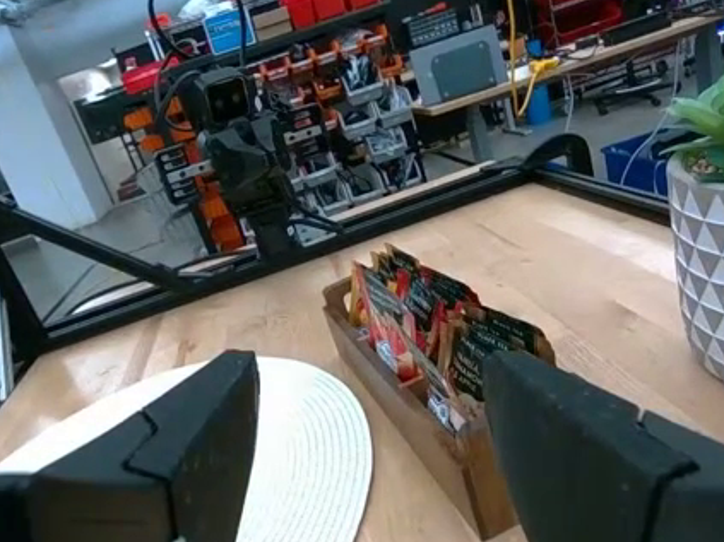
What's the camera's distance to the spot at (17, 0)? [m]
4.220 metres
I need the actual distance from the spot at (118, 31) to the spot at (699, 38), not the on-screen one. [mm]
4100 millimetres
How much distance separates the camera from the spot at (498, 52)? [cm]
214.6 centimetres
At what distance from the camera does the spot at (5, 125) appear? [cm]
438.2 centimetres
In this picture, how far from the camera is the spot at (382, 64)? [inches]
84.8 inches
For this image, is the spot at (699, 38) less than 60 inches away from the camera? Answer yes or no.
No
